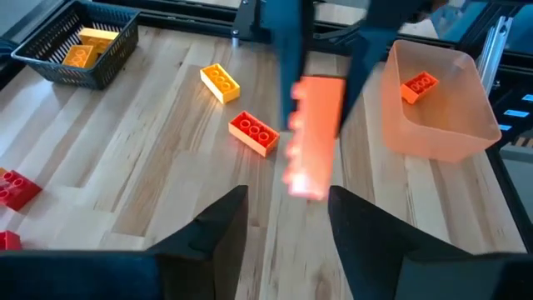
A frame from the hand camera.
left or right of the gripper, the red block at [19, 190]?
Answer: Left.
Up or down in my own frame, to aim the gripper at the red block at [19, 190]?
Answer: Down.
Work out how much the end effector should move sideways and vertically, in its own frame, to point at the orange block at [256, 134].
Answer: 2.8 cm left, 4.7 cm down.
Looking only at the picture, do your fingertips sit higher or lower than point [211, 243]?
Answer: Higher.
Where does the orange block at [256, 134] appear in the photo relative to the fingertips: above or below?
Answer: Above.
